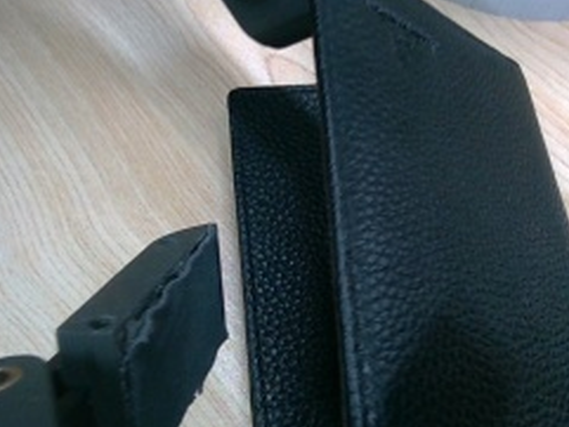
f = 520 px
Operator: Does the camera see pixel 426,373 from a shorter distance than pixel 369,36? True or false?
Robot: true
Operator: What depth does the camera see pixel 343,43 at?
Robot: 0.113 metres
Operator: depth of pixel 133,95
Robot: 0.173 metres
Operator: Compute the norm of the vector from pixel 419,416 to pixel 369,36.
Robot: 0.084 metres
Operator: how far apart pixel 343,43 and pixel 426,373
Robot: 0.072 metres
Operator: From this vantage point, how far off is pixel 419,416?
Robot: 0.089 metres
